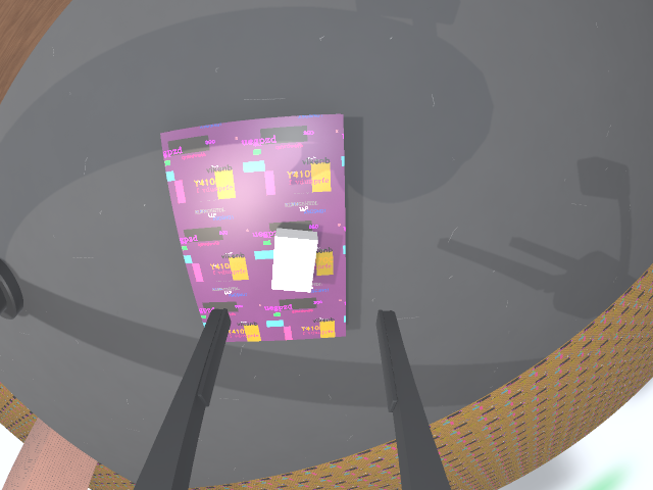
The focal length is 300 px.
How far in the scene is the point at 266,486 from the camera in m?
1.735

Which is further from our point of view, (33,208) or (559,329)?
(559,329)

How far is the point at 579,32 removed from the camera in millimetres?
170

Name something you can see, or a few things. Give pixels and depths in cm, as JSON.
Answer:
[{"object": "book", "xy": [245, 212], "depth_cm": 21.6}, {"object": "block", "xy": [294, 259], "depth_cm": 21.4}]

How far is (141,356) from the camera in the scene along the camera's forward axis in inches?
11.45

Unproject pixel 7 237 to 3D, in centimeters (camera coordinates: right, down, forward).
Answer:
(-36.9, -0.9, 21.4)

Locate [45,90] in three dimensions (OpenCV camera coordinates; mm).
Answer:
(-249, -137, 163)

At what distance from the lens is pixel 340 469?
1628 mm

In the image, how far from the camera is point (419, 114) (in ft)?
0.679

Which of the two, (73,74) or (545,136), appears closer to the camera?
(73,74)

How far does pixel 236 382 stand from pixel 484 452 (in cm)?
251.7

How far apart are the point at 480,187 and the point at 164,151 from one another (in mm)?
251

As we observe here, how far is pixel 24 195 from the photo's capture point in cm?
19.9

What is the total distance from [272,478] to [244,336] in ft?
6.854

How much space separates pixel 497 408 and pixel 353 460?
954 millimetres

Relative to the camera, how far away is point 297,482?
1.707m

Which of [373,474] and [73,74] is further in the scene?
[373,474]

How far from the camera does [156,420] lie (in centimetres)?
34.9
